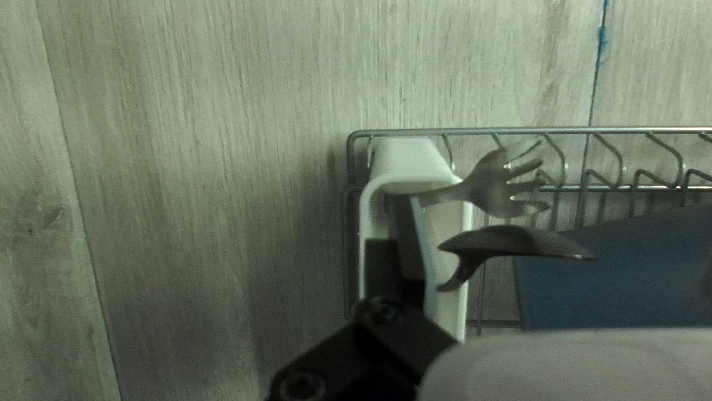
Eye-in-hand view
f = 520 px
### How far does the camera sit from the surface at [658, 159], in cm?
The surface at [658, 159] sits about 29.2 cm away.

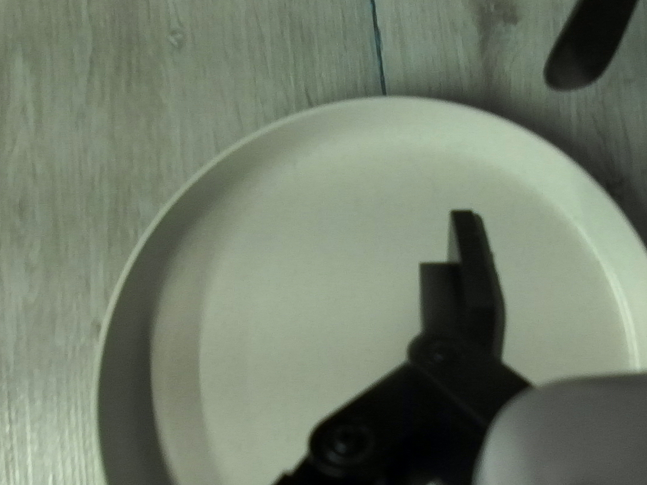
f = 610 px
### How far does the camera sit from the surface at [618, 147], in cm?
The surface at [618, 147] sits about 29.3 cm away.

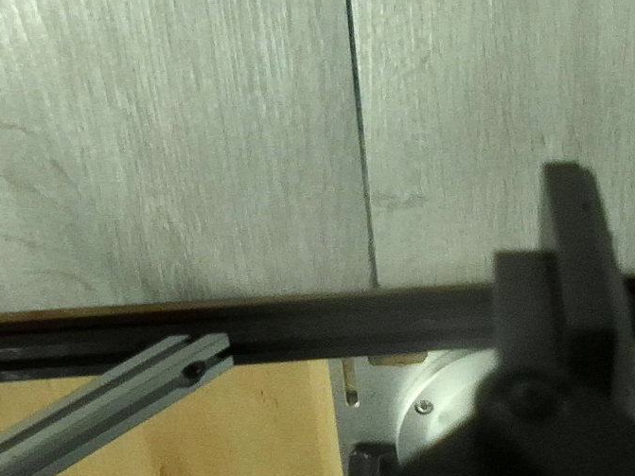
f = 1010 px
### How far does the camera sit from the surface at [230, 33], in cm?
The surface at [230, 33] sits about 41.7 cm away.

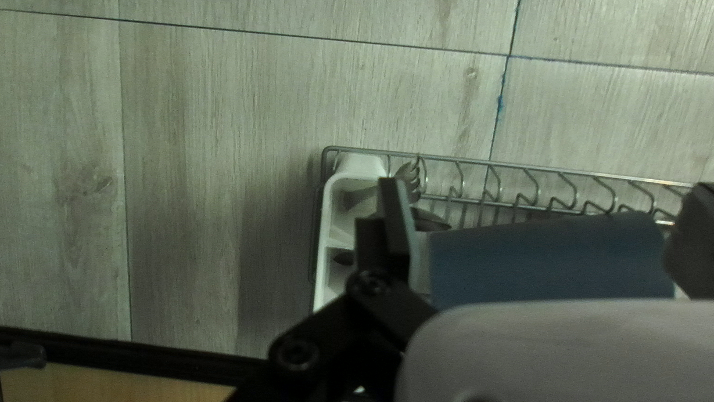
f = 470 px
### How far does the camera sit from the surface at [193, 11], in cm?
The surface at [193, 11] sits about 37.0 cm away.

